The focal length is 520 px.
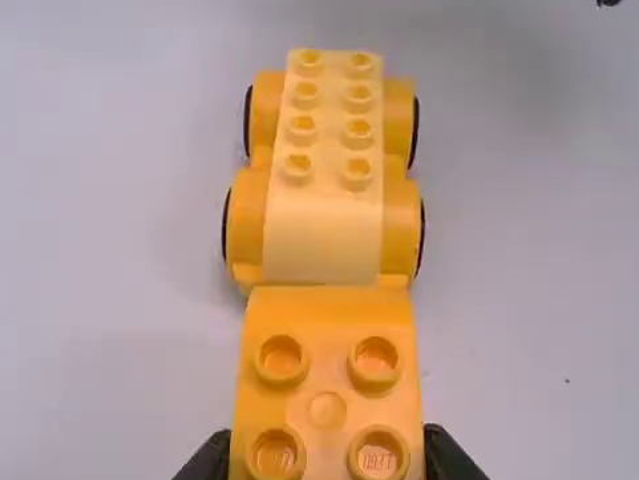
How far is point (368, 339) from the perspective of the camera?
0.301ft

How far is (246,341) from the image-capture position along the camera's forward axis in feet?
0.304

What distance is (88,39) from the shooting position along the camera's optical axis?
0.242m

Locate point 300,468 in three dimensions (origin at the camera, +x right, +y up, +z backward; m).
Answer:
(-0.003, -0.035, -0.078)

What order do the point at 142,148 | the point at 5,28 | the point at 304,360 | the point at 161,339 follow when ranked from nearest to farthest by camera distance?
the point at 304,360
the point at 161,339
the point at 142,148
the point at 5,28

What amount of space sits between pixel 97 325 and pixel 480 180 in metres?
0.145

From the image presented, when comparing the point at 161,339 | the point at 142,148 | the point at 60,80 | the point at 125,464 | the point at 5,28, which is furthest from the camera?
the point at 5,28

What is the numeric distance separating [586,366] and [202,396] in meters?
0.116

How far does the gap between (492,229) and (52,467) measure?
156 millimetres

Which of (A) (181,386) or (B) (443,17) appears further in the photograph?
(B) (443,17)

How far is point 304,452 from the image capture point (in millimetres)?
79

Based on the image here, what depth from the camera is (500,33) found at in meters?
0.256

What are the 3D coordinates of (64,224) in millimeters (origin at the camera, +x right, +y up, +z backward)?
(-89, 5, -181)

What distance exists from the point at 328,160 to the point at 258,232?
0.028m

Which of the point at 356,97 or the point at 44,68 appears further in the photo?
the point at 44,68

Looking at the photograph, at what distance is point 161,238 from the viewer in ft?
0.587

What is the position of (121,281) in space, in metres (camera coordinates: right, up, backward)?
(-0.064, -0.014, -0.169)

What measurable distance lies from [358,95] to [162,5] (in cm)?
14.7

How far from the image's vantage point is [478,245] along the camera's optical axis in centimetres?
18.1

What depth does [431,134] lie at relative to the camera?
0.699 feet

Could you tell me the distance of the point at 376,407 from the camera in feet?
0.281

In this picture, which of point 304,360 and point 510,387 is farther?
point 510,387
